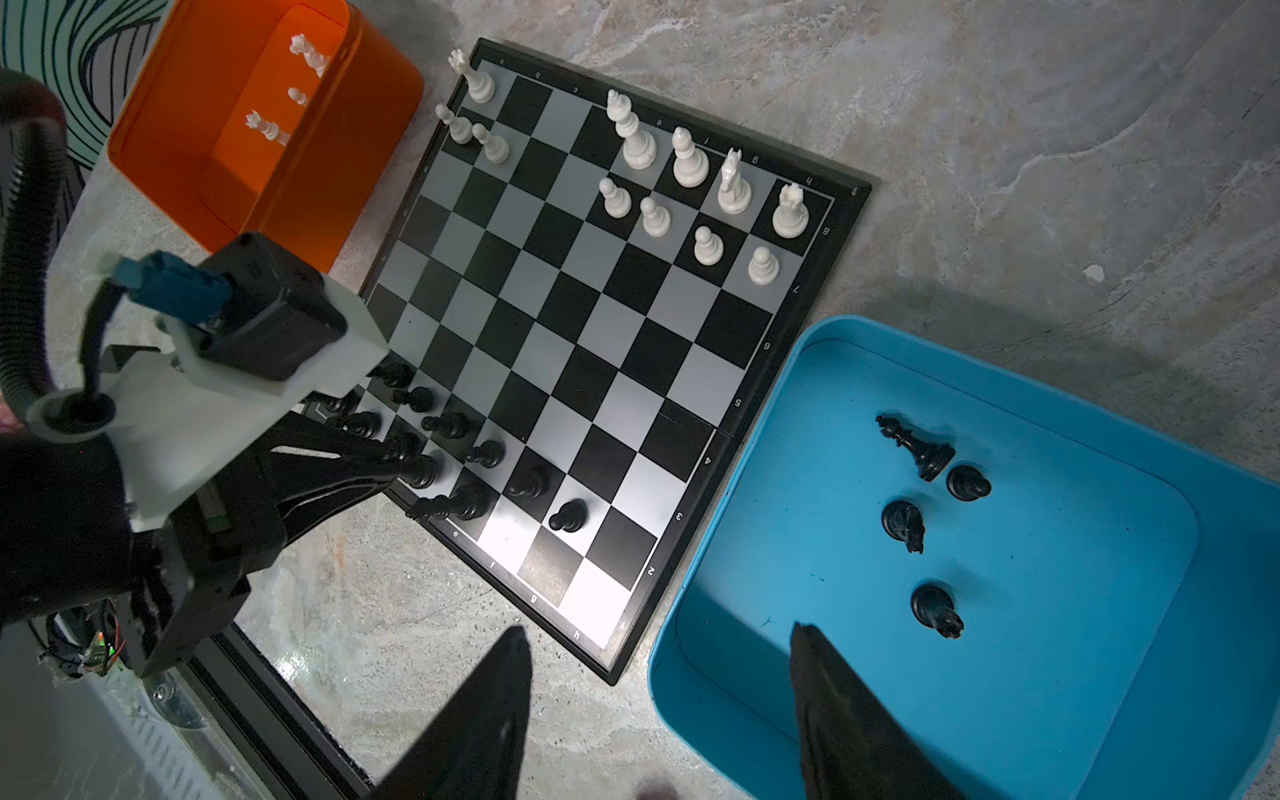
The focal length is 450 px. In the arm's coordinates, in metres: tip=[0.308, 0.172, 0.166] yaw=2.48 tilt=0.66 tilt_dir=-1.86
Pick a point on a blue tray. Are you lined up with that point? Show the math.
Blue tray: pixel (1074, 659)
Spot straight below the gripper: (729, 533)
Error right in the picture ≈ 0.151 m
Error up in the picture ≈ -0.046 m
Picture right, in the arm's axes = (cos(yaw), sin(yaw)) = (cos(2.48), sin(2.48)) = (-0.789, 0.614)
Picture up, in the arm's axes = (-sin(yaw), cos(yaw)) = (-0.614, -0.789)
Move = error right × picture right + error up × picture up = 0.151 × (-0.789, 0.614) + (-0.046) × (-0.614, -0.789) = (-0.091, 0.129) m
New position = tip + move = (0.308, 0.172) + (-0.091, 0.129) = (0.217, 0.301) m
Length of the move = √((-0.091)² + 0.129²) = 0.158 m
Lined up (within 0.02 m)? 0.158 ≥ 0.02, so no
